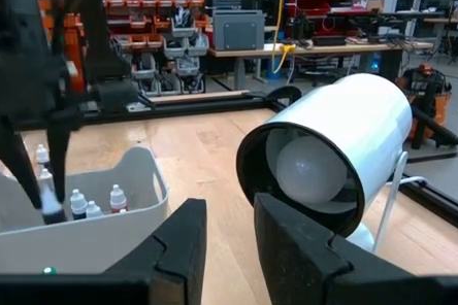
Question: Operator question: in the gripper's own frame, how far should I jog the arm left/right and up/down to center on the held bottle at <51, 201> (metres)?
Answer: 0.140 metres to the left; 0.092 metres down

